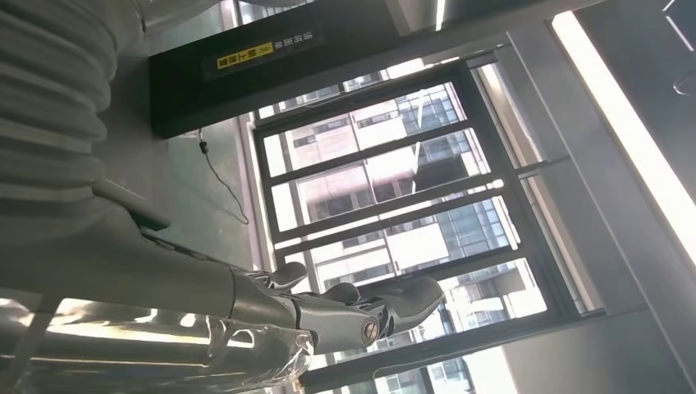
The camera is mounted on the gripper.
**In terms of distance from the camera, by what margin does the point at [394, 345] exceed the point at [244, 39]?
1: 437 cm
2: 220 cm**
2

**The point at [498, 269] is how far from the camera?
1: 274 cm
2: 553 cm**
1

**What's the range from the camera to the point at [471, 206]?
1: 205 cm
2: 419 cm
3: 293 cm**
3

